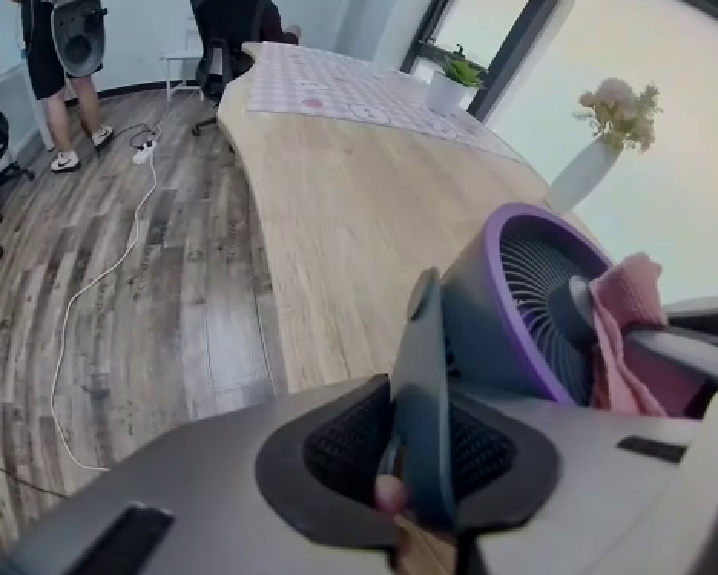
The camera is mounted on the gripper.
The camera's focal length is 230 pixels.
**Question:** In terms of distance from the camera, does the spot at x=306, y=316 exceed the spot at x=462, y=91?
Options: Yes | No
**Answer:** No

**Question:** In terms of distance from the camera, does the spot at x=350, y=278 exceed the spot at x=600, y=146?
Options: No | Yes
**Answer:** No

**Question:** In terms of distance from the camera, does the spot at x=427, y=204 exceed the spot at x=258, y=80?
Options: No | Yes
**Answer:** No

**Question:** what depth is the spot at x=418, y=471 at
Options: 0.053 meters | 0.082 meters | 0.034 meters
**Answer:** 0.082 meters

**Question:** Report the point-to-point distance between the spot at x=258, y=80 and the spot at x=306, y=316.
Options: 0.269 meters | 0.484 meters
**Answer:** 0.484 meters

